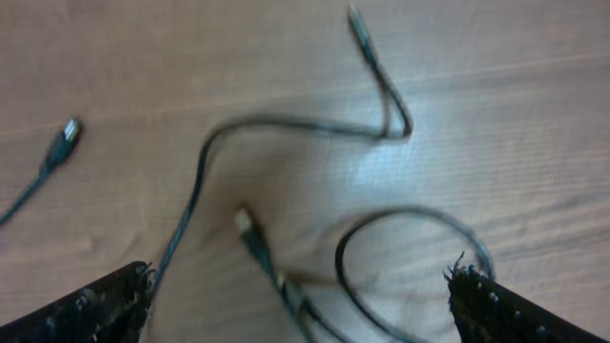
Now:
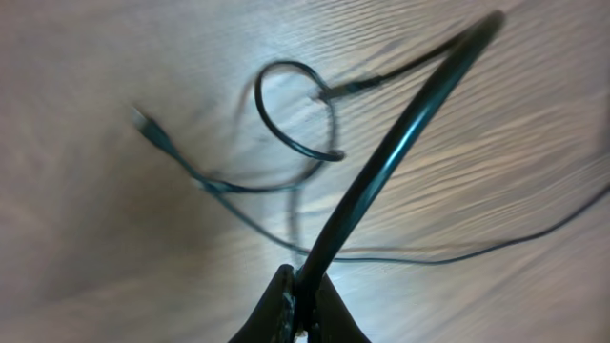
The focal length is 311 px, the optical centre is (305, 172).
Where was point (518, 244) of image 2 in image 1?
out of view
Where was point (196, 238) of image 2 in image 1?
out of view
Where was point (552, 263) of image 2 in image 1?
out of view
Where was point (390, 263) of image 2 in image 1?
out of view
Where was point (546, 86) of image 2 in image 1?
out of view
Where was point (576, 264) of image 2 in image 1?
out of view
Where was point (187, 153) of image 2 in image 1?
[282, 271]
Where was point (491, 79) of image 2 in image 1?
out of view
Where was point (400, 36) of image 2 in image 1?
[590, 190]
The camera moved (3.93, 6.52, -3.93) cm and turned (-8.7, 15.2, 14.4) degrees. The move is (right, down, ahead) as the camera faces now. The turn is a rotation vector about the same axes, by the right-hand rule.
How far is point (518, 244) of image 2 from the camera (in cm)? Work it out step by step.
Same point in image 1: out of view, so can't triangulate
Depth ~ 36.1 cm
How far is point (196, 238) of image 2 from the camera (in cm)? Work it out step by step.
Same point in image 1: out of view, so can't triangulate
Depth ~ 28.1 cm
